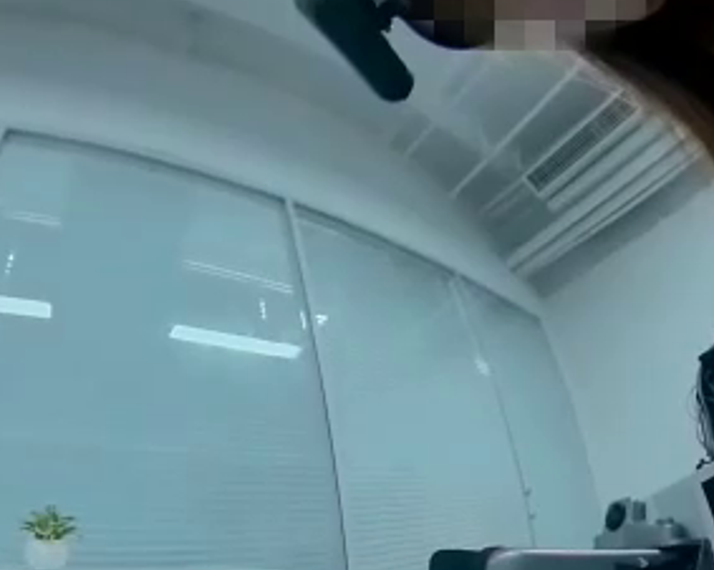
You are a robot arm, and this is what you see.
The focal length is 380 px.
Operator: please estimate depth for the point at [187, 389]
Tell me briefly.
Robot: The distance between the lens and the point at [187, 389] is 80.2 cm.
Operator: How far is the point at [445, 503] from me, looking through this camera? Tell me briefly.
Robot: Measured from the camera, the point at [445, 503] is 117.5 cm away.
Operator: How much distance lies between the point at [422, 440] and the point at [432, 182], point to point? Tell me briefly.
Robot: The point at [422, 440] and the point at [432, 182] sit about 198.6 cm from each other.
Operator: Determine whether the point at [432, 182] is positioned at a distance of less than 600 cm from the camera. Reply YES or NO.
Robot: YES.
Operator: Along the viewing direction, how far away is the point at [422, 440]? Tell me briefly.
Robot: From the viewpoint of this photo, the point at [422, 440] is 126.3 cm away.
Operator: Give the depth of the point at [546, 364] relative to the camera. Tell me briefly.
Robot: From the lens, the point at [546, 364] is about 250.2 cm away.
